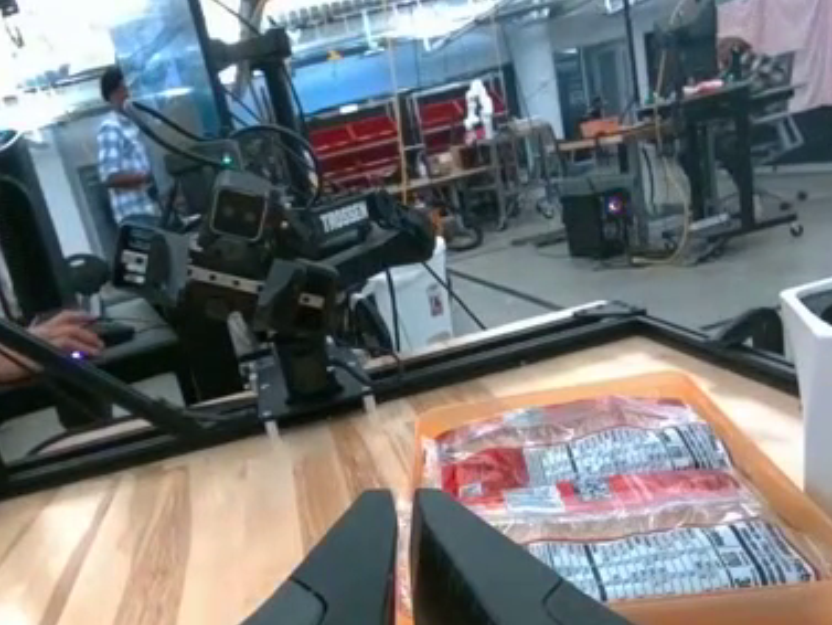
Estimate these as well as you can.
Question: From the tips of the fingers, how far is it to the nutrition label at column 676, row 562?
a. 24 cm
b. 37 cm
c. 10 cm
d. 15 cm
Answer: a

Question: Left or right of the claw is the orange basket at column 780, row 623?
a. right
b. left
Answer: a

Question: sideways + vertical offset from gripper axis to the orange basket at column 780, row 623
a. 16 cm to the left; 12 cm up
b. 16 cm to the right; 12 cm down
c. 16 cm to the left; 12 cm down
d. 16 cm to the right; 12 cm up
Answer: b

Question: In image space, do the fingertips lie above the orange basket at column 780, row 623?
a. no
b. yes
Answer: b

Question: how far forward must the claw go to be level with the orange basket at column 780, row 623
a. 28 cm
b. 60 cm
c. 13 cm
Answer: c

